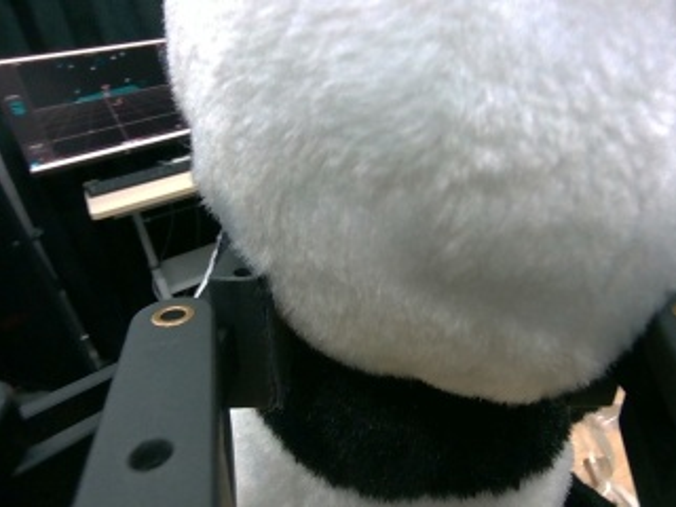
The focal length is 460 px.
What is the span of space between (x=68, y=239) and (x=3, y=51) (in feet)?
2.06

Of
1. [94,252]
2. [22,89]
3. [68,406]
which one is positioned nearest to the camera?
[68,406]

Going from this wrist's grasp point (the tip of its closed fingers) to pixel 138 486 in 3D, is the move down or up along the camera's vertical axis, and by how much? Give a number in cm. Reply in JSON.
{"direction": "down", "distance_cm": 2.9}

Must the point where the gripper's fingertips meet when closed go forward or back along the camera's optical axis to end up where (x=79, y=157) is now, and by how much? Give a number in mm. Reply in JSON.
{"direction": "forward", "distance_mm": 1565}

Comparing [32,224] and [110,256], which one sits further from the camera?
[110,256]

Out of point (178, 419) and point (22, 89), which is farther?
point (22, 89)

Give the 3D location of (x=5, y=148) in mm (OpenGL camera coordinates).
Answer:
(-1044, 331, -1537)

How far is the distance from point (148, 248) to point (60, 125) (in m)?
0.51

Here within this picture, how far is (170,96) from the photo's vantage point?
1.82 metres

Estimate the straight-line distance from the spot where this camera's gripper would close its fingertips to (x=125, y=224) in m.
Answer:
1.93

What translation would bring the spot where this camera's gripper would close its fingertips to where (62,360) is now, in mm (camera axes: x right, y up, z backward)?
(-975, -378, -1582)

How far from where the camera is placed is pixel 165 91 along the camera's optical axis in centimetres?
180.6

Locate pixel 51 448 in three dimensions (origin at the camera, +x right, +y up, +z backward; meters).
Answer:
(-0.039, -0.027, -0.066)

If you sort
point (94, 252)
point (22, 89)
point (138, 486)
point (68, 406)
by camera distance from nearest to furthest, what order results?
point (138, 486)
point (68, 406)
point (22, 89)
point (94, 252)

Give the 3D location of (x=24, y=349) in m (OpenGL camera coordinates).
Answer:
(-1.119, -0.345, -1.741)

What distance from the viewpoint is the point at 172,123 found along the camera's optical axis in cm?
184.1

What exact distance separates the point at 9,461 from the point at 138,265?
2.01 m

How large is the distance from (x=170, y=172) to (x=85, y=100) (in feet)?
1.20

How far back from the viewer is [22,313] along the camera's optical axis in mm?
1648

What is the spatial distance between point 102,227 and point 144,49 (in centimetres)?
68.4

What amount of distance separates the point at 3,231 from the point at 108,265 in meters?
0.43

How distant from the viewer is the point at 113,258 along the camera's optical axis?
74.25 inches

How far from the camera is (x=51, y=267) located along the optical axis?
163.7cm

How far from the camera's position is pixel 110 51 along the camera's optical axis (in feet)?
5.53

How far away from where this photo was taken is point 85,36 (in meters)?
1.69

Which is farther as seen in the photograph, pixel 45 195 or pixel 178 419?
pixel 45 195

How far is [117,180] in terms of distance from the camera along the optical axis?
1646mm
